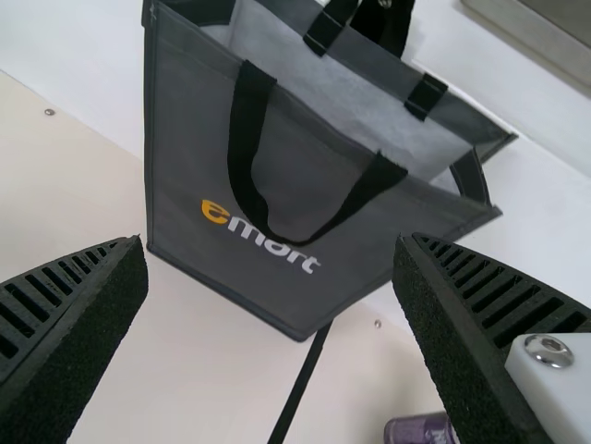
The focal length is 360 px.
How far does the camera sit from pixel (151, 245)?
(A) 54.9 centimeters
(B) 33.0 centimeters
(A)
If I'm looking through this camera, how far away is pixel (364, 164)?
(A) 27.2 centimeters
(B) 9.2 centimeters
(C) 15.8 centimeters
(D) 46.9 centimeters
(A)
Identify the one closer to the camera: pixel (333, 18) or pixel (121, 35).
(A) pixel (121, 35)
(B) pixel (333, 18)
(B)
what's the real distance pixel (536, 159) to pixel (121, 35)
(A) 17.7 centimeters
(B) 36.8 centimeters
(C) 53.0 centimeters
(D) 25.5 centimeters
(C)
